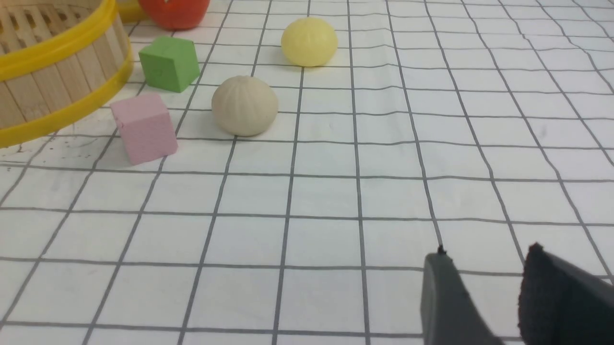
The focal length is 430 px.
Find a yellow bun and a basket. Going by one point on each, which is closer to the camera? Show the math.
Yellow bun: at (310, 42), depth ≈ 40.7 cm
Basket: at (64, 42), depth ≈ 33.1 cm
Comparison: 33.1 < 40.7
Answer: basket
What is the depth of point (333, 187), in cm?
30.8
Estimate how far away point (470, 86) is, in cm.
40.7
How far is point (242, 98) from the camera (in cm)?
32.7
